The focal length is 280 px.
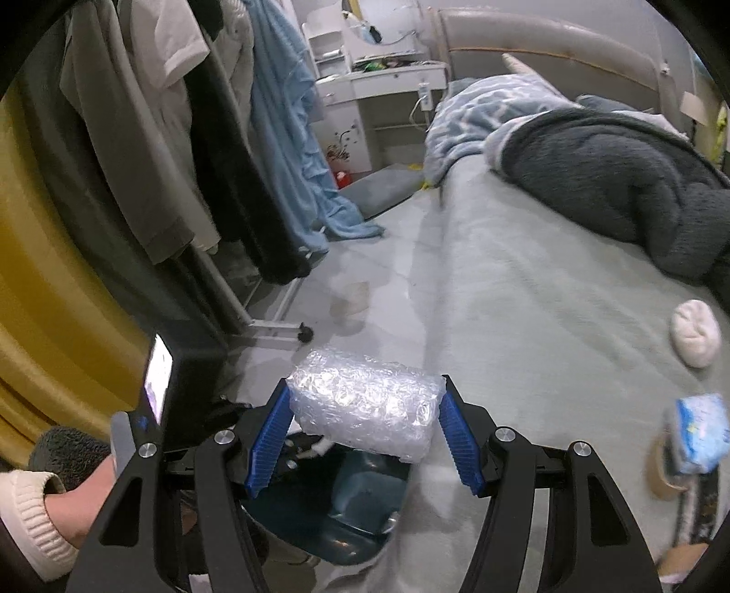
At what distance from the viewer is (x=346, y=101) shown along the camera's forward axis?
47.06 inches

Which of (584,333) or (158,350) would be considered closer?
(158,350)

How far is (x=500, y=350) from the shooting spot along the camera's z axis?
0.214 meters

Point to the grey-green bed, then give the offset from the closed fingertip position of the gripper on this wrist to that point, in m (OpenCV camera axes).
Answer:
(525, 319), offset (0.144, -0.025, 0.093)

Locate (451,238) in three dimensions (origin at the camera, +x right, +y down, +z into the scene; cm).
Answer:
(12.7, -10.0, 38.8)

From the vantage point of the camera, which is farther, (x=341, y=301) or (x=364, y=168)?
(x=364, y=168)

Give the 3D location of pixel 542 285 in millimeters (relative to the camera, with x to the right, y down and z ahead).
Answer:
(178, -22, 239)

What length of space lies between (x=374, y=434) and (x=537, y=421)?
13.8 cm

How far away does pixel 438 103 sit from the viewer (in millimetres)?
1127

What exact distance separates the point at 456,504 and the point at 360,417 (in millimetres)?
119

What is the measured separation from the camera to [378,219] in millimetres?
1258

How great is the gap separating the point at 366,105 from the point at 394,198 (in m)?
0.653

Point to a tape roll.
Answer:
(661, 474)

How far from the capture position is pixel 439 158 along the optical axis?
25.11 inches

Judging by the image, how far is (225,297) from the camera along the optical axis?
2.530 ft

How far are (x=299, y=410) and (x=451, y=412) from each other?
60 mm

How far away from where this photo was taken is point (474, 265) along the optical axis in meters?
0.301

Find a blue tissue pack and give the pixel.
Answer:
(700, 433)

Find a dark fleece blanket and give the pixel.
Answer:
[616, 177]

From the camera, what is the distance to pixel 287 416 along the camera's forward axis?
105mm

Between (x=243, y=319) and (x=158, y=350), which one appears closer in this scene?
(x=158, y=350)
